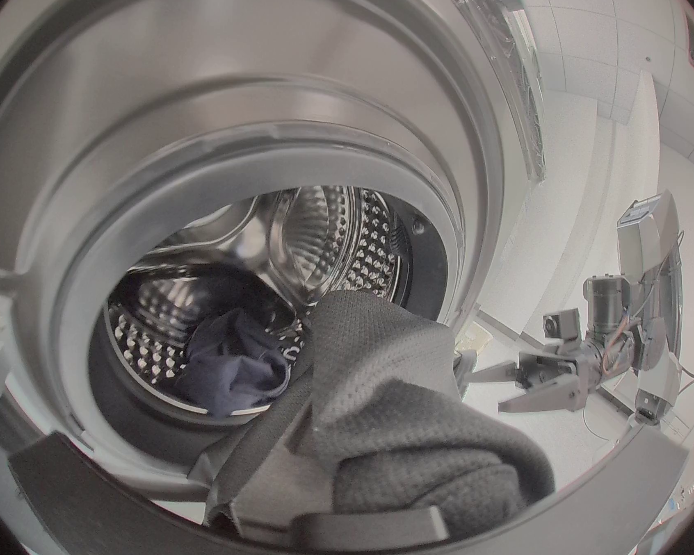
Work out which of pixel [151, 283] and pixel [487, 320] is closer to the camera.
pixel [151, 283]
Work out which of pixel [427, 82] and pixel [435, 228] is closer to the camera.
pixel [427, 82]
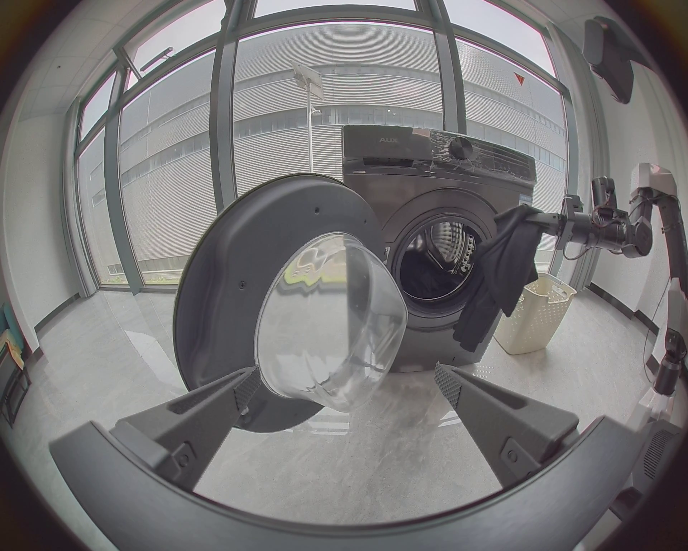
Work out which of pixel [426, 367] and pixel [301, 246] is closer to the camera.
pixel [301, 246]
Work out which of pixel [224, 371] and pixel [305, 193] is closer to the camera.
pixel [224, 371]
